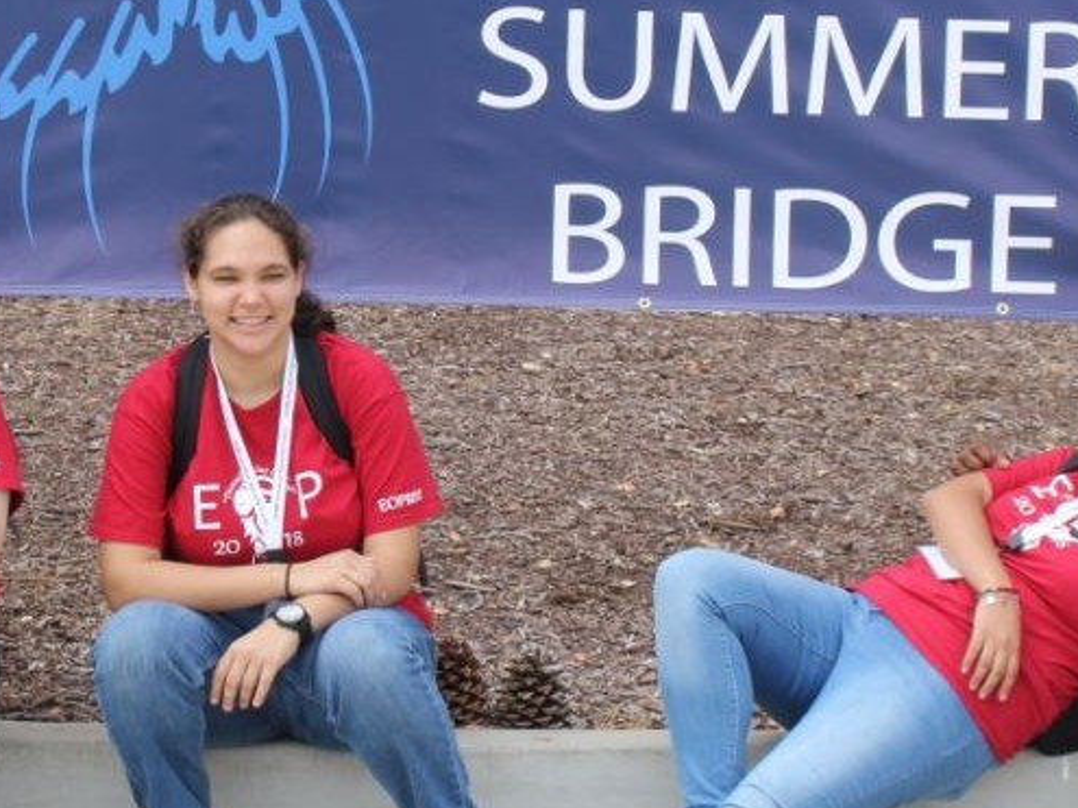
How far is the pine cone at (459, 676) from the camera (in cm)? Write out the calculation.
Endpoints: (450, 636), (474, 724)
Actual span ≈ 16.4 cm
Apparent span = √((474 - 450)² + (724 - 636)²) = 91 px
Focal length ≈ 2440 px
Distance = focal length × actual span / apparent span = 2440 × 16.4 / 91 = 439.7 cm
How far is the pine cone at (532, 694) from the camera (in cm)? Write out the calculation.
Endpoints: (489, 712), (575, 712)
Actual span ≈ 15.3 cm
Apparent span = 575 - 489 = 86 px
Distance = focal length × actual span / apparent span = 2440 × 15.3 / 86 = 434.1 cm
